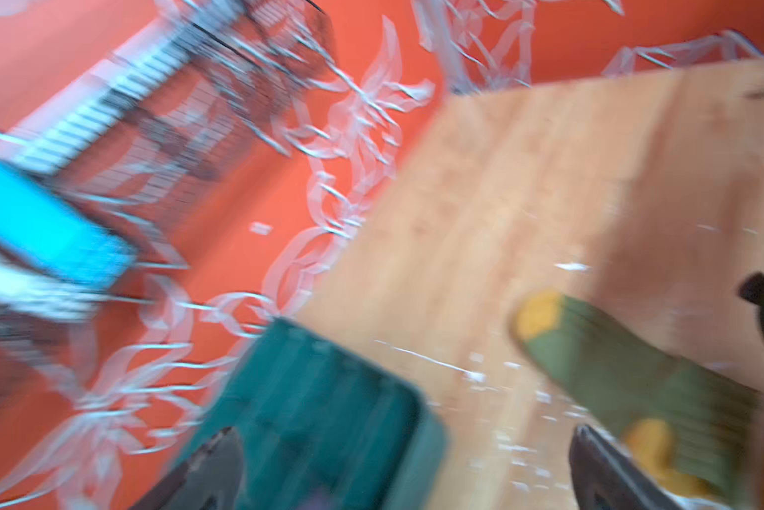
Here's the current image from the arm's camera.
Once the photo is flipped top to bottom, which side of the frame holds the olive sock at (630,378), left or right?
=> Right.
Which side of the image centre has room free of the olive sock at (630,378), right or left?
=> Left.
